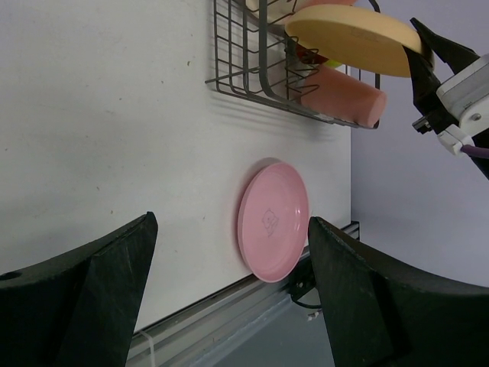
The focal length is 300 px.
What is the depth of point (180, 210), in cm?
37.6
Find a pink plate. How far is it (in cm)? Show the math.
Pixel: (273, 210)
Edge pixels: (266, 282), (279, 163)
Apparent size = √((279 − 266)² + (282 − 163)²) = 120 px
Actual size ≈ 19.7 cm
Distance = focal length × actual size / apparent size = 300 × 19.7 / 120 = 49.2 cm
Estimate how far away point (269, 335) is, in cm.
53.3
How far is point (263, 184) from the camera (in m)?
0.50
